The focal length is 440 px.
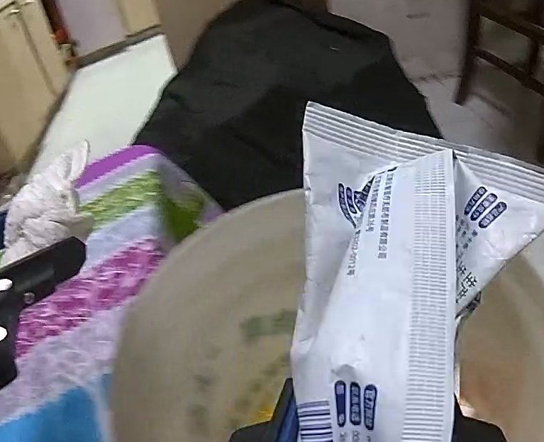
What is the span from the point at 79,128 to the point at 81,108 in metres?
0.28

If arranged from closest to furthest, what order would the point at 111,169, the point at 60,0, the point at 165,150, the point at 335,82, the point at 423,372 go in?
the point at 423,372, the point at 111,169, the point at 335,82, the point at 165,150, the point at 60,0

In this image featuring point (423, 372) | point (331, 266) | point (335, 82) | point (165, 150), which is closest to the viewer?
point (423, 372)

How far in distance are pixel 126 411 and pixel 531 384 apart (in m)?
0.22

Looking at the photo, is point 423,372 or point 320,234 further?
point 320,234

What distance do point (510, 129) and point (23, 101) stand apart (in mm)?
2193

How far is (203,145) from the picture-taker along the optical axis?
1117 mm

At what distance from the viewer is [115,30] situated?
2872 mm

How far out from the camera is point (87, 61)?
9.673 feet

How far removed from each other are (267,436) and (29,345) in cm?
33.6

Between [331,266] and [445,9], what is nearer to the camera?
[331,266]

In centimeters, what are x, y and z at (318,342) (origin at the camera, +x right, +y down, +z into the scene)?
(1.0, 2.8, 9.6)

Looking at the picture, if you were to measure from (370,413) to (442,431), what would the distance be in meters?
0.02

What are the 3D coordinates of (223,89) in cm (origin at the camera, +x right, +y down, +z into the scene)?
(-14.4, -36.2, 116.1)

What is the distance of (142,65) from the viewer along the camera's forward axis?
252.9 cm

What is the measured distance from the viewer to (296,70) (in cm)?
111.0

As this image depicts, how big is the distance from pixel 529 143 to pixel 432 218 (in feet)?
4.36

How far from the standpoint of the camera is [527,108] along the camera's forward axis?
1.31 m

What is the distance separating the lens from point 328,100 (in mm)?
1074

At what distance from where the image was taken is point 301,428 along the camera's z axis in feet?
0.29

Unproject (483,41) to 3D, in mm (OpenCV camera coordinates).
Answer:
(754, -717, 1423)

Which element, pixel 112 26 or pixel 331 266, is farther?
pixel 112 26

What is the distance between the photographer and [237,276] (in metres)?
0.30
